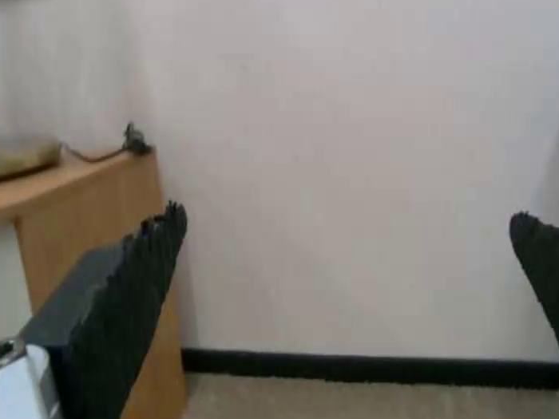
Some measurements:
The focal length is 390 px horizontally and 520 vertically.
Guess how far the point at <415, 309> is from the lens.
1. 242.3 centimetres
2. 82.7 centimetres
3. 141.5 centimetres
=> 2
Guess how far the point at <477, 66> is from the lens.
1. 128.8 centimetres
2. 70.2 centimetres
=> 2
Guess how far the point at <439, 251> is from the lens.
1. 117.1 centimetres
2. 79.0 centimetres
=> 2
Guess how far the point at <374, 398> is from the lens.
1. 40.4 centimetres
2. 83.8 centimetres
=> 2
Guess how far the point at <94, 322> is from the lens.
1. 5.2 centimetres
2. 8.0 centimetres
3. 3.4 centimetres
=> 2
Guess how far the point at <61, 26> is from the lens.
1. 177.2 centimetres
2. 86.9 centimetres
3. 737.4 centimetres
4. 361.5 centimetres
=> 2
